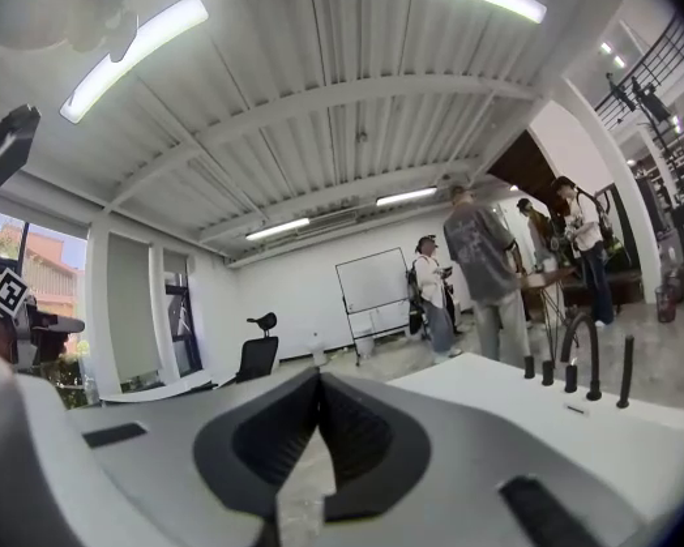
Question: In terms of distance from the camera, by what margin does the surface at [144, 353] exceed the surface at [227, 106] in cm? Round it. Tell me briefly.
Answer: By about 48cm.

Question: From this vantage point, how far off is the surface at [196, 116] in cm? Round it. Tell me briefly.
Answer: Estimated at 116cm.

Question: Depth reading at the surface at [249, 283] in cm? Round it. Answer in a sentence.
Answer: It's about 428cm away.

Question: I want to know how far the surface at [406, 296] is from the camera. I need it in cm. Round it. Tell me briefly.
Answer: About 331cm from the camera.

